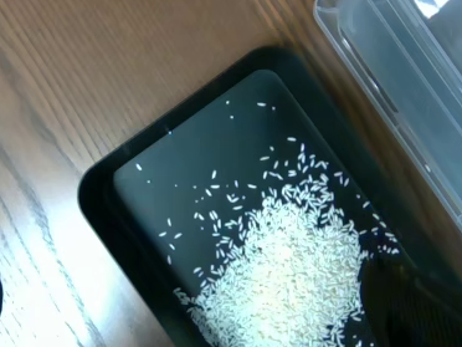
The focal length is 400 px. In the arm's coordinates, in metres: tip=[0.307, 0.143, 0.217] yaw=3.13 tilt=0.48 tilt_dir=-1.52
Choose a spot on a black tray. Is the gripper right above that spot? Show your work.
Black tray: at (214, 134)
Going straight down, the gripper lands at: (184, 184)
Offset right in the picture ≈ 0.023 m
Offset up in the picture ≈ 0.039 m
Picture right, in the arm's axes = (cos(yaw), sin(yaw)) = (cos(3.13), sin(3.13)) = (-1.000, 0.012)
Picture up, in the arm's axes = (-sin(yaw), cos(yaw)) = (-0.012, -1.000)
Move = offset right * picture right + offset up * picture up = 0.023 * (-1.000, 0.012) + 0.039 * (-0.012, -1.000) = (-0.023, -0.039) m
New position = tip + move = (0.307, 0.143) + (-0.023, -0.039) = (0.284, 0.104) m
Length of the move = sqrt((-0.023)^2 + (-0.039)^2) = 0.045 m
Lined up (within 0.02 m)? 0.045 >= 0.02, so no
